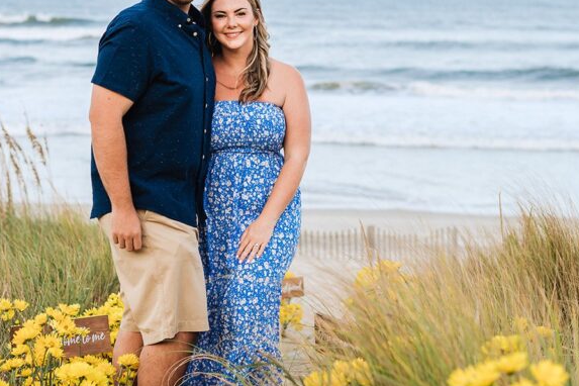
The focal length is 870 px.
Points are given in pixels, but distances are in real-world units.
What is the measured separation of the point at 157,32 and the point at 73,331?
4.46 ft

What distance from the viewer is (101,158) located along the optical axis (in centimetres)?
365

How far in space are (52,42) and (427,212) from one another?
95.1 feet

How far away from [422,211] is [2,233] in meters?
5.93

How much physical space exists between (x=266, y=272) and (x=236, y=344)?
1.17ft

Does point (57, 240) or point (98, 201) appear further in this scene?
point (57, 240)

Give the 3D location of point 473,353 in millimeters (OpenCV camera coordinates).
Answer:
(561, 491, 2774)

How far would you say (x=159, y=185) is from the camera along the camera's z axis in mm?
3769

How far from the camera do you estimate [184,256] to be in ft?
12.4

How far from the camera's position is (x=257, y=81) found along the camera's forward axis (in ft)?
13.6

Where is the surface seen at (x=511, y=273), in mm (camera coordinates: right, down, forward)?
(1186, 428, 4849)

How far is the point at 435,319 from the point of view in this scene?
2921 millimetres

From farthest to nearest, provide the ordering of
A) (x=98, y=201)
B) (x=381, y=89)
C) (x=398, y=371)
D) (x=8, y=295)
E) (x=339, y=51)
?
(x=339, y=51), (x=381, y=89), (x=8, y=295), (x=98, y=201), (x=398, y=371)

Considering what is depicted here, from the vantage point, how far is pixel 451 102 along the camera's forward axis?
22725mm

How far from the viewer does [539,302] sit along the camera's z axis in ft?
15.1

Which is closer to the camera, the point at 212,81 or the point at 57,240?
the point at 212,81

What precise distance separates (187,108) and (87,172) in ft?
30.0

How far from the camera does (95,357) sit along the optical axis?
3.93m

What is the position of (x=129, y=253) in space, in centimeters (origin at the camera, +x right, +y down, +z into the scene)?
(-70, 26, 380)

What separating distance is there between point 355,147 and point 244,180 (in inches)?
456

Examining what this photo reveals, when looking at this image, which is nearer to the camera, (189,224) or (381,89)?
(189,224)

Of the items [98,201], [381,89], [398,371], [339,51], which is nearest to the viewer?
[398,371]

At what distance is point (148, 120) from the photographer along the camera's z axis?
12.2 ft
